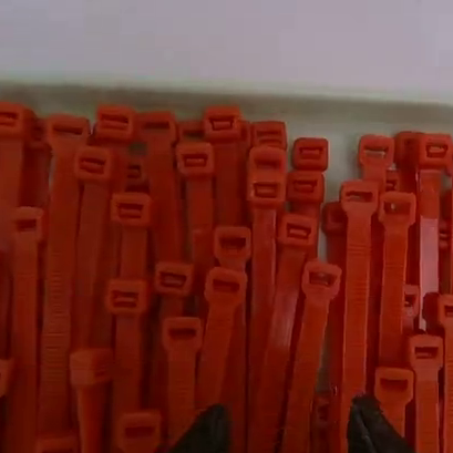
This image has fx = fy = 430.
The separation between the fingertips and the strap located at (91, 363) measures 5 cm.
